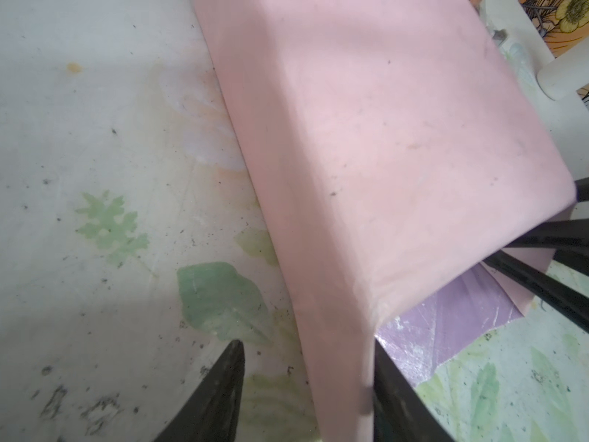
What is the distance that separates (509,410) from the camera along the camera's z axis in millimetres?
161

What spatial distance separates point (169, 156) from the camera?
13.5 cm

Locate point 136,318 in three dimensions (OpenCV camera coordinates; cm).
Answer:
(-6.7, 3.9, 11.1)

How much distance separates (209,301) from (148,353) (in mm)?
29

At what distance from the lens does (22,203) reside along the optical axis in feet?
0.359

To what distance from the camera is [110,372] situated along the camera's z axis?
10.3 centimetres

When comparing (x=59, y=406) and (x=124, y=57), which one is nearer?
(x=59, y=406)

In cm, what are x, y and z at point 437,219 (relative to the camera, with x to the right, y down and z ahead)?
(4.5, -0.1, 7.7)

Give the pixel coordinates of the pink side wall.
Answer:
(342, 364)

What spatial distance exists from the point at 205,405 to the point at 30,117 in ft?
0.473

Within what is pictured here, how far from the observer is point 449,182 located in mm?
82

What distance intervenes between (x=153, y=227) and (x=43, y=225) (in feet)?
0.132

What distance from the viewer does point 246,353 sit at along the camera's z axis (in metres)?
0.120

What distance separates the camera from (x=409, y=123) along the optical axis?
8.5 centimetres

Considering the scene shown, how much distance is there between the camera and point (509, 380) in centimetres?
16.8

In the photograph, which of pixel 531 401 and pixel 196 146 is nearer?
pixel 196 146

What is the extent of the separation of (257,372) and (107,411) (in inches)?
2.26

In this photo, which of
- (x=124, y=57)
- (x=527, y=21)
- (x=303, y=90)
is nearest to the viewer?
(x=303, y=90)
